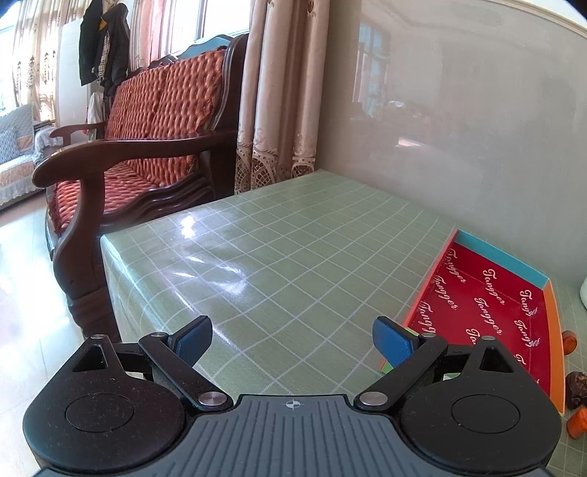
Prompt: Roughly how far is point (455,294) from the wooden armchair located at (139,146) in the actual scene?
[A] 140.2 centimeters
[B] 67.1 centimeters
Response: [B]

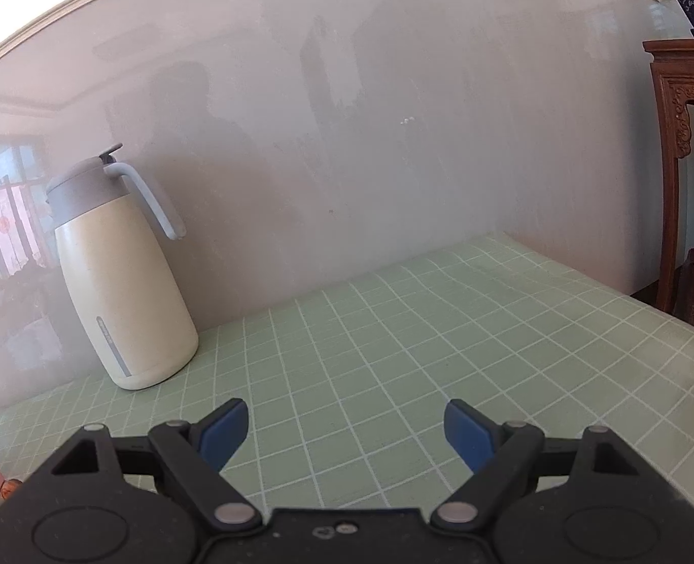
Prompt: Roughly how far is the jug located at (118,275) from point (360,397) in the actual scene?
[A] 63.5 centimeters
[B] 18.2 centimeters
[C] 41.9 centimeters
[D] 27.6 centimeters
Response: [D]

